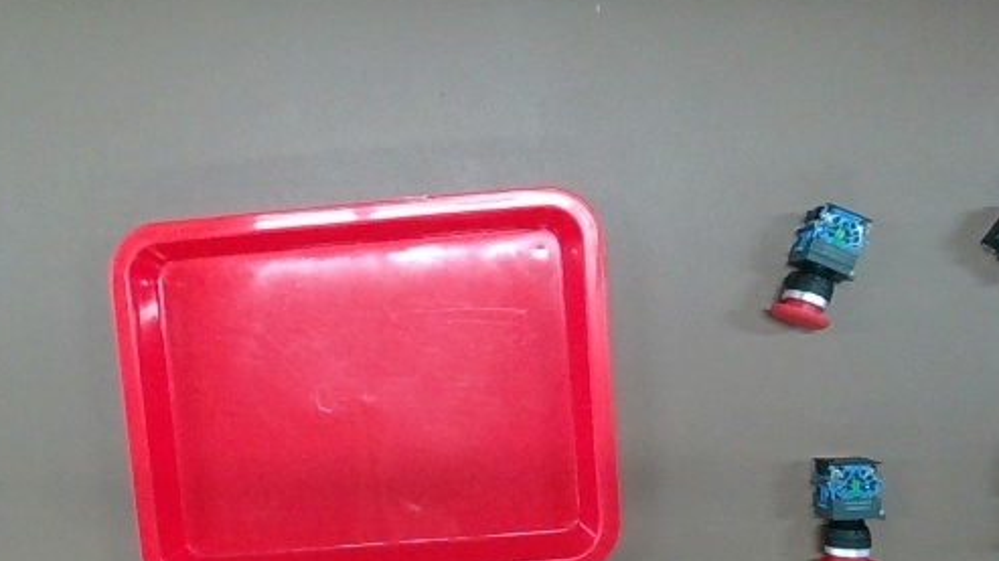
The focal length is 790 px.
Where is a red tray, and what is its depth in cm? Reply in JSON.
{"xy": [369, 395], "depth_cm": 55.6}
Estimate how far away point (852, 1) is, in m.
0.525
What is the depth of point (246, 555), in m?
0.569
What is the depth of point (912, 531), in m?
0.553
